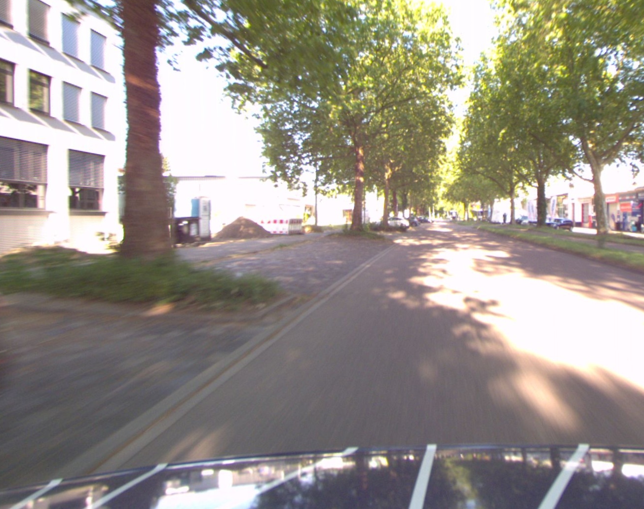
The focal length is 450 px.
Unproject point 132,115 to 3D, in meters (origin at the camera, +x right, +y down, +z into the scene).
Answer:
(-2.79, -2.21, 7.84)

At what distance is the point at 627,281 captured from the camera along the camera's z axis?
8.56m

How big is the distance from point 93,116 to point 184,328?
23.9 meters

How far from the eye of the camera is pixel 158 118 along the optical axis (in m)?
8.03

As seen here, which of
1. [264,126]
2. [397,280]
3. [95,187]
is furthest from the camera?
[95,187]

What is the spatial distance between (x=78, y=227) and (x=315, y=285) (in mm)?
19461

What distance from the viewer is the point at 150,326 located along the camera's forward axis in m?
6.88

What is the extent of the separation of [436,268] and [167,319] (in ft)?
27.3

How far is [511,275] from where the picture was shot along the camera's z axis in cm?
965

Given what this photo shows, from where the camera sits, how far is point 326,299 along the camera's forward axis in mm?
9346

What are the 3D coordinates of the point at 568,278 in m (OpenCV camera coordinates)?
(5.46, 0.58, 8.99)

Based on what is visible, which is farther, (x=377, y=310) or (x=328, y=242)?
(x=328, y=242)

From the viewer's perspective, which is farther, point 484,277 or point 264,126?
point 264,126

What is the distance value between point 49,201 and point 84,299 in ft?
64.3

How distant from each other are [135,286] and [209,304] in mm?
1106

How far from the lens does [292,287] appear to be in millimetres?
10679

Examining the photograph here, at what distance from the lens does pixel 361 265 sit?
594 inches

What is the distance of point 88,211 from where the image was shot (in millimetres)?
27025

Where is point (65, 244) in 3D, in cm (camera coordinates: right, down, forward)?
(-1173, -64, 2552)

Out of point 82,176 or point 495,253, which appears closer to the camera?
point 495,253

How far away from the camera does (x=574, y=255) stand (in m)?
13.6

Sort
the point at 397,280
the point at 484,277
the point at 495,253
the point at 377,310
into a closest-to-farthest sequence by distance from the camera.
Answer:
the point at 377,310
the point at 484,277
the point at 397,280
the point at 495,253

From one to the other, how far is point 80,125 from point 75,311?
71.1ft
